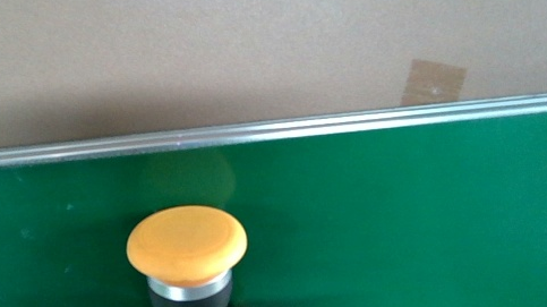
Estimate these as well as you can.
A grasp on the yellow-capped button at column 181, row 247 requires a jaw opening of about 4.0 centimeters.
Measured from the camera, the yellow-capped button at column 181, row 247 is 14.6 centimeters away.
